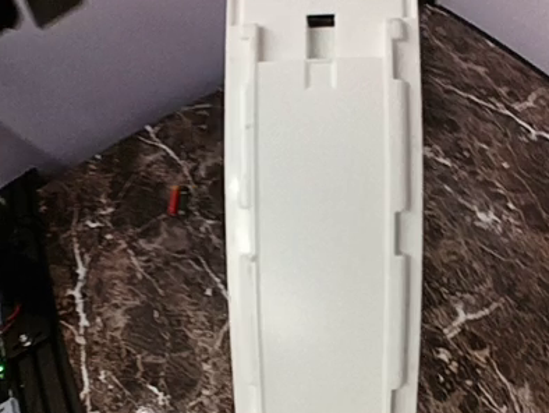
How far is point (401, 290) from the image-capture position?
6.7 centimetres

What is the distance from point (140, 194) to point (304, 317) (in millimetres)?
554

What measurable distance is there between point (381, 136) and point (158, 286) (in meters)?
0.464

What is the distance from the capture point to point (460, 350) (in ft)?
1.269

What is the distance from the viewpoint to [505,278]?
1.376ft

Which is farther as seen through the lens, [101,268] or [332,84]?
[101,268]

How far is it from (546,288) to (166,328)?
381 millimetres

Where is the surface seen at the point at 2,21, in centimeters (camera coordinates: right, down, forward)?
(-11.2, -7.7, 16.5)

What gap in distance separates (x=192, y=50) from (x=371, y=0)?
0.667 metres

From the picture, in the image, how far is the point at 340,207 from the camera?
2.72 inches

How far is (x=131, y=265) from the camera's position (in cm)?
52.6

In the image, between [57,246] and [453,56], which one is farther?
[453,56]

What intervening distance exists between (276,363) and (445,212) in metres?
0.449

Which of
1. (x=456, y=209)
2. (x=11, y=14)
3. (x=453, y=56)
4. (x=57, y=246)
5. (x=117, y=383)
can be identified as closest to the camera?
(x=11, y=14)

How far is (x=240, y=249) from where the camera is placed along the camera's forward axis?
0.073 metres

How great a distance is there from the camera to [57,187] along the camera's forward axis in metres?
0.645

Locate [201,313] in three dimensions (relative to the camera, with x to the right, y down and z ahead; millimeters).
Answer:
(-74, 106, 468)

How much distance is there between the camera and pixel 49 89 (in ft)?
2.030

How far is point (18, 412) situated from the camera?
17.08 inches

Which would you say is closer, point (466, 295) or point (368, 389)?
point (368, 389)

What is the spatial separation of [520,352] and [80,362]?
43.9 cm

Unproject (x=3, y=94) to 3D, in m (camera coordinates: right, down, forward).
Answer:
(-0.379, -0.163, 0.587)

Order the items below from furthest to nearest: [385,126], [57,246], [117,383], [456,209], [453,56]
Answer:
[453,56] → [57,246] → [456,209] → [117,383] → [385,126]
